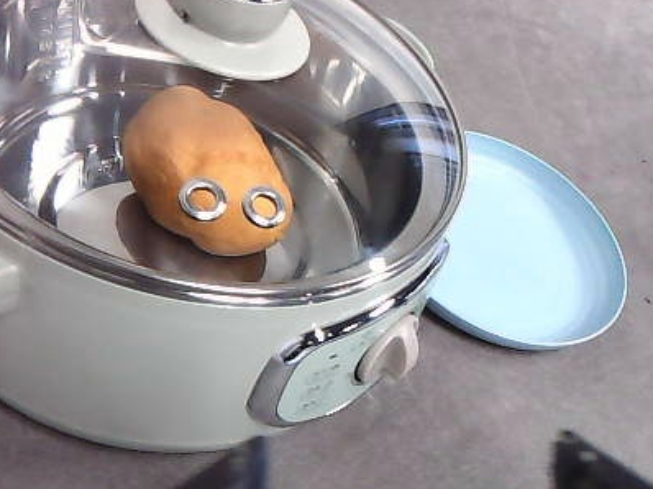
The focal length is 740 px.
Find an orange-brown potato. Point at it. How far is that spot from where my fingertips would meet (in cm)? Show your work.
Where the fingertips would meet: pixel (412, 458), depth: about 13.3 cm
Orange-brown potato: pixel (205, 166), depth: about 35.7 cm
Forward = object depth - fingertip depth = 35.7 - 13.3 = 22.4 cm
Right of the fingertips: about -9.9 cm
Down from the fingertips: about -9.5 cm
Distance = sqrt(forward^2 + right^2 + down^2) = sqrt(22.4^2 + (-9.9)^2 + (-9.5)^2) = 26.3 cm
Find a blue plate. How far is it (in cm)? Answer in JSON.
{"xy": [532, 250], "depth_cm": 56.0}
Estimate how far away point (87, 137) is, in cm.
40.7
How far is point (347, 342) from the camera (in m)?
0.31
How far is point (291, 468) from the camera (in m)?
0.38
